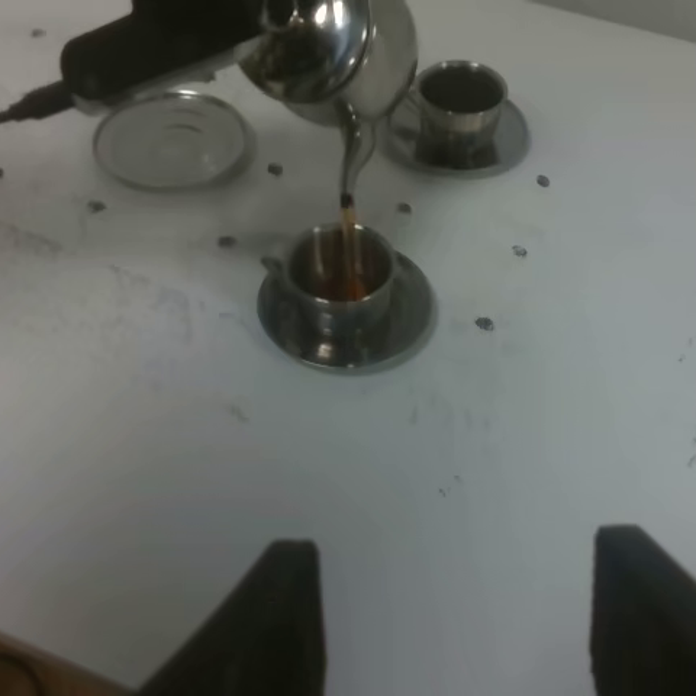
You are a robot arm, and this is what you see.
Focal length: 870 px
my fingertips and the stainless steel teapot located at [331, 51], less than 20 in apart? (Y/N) Y
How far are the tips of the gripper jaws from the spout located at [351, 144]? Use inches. Looks like 12 in.
